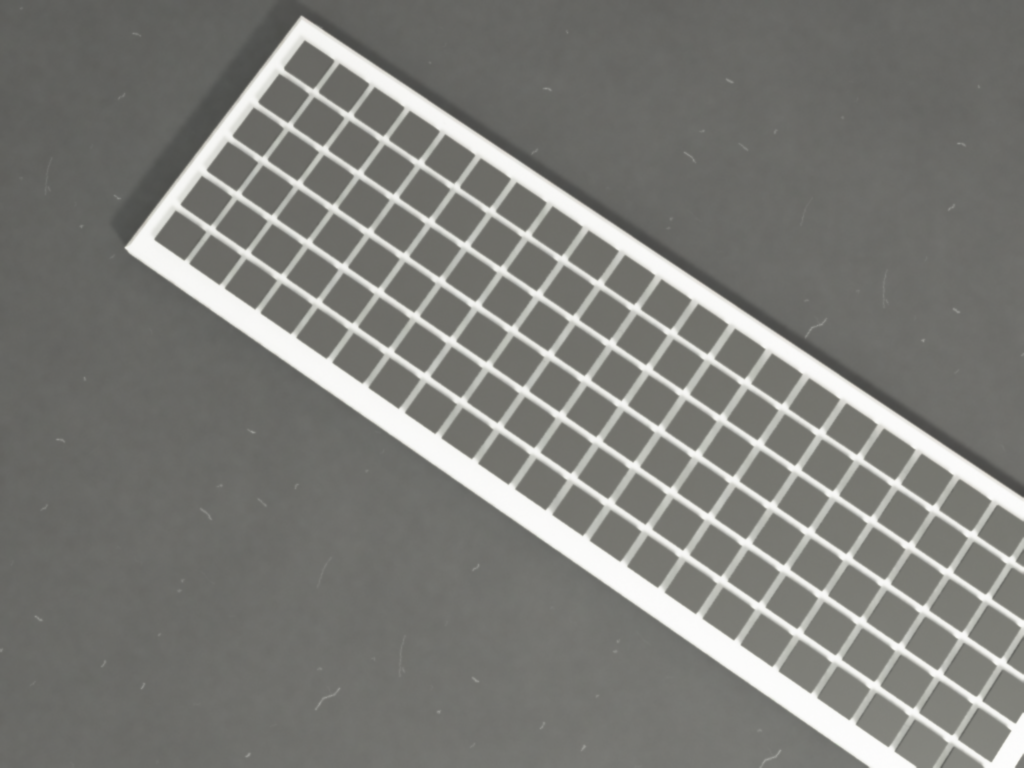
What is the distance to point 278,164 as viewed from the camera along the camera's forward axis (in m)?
0.73

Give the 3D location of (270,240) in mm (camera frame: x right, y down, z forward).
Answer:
(-104, -62, 726)

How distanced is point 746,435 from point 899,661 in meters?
0.11

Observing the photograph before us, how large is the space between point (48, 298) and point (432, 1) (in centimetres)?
21.8

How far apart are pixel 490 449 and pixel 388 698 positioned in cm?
11.3

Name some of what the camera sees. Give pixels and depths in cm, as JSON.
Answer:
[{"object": "keyboard", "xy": [610, 406], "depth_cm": 71.4}]

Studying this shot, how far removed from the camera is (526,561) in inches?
28.29

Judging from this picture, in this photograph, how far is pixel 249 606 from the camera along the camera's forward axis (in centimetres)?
71.5

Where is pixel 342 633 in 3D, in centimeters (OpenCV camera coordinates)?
(-7.2, 10.6, 71.3)

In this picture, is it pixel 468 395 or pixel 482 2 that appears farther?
pixel 482 2

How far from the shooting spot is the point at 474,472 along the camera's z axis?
0.71 meters

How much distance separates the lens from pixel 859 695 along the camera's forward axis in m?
0.69

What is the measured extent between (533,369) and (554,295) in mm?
34

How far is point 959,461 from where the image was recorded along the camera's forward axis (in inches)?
28.08

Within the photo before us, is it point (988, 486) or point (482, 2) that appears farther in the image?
point (482, 2)

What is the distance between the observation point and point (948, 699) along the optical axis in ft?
2.27

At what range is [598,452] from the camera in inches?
27.95
